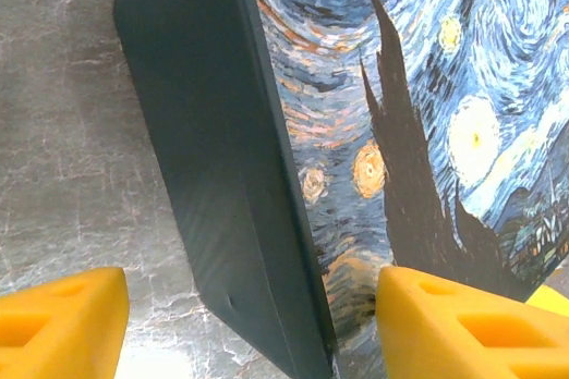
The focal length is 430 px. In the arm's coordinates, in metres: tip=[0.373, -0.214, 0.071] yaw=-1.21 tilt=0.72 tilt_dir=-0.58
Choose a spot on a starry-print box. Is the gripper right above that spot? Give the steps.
Starry-print box: pixel (468, 63)
Going straight down, the gripper lands at: (249, 288)
Gap right in the picture ≈ 0.053 m
Gap up in the picture ≈ 0.050 m
Picture right, in the arm's axes = (cos(yaw), sin(yaw)) = (cos(-1.21), sin(-1.21)) = (0.353, -0.936)
Picture up, in the arm's axes = (-sin(yaw), cos(yaw)) = (0.936, 0.353)
Move = gap right × picture right + gap up × picture up = 0.053 × (0.353, -0.936) + 0.050 × (0.936, 0.353) = (0.066, -0.032) m
Target = tip + move = (0.373, -0.214) + (0.066, -0.032) = (0.439, -0.246) m
Length of the move = √(0.066² + (-0.032)²) = 0.073 m
Lined up (within 0.02 m)? 0.073 ≥ 0.02, so no
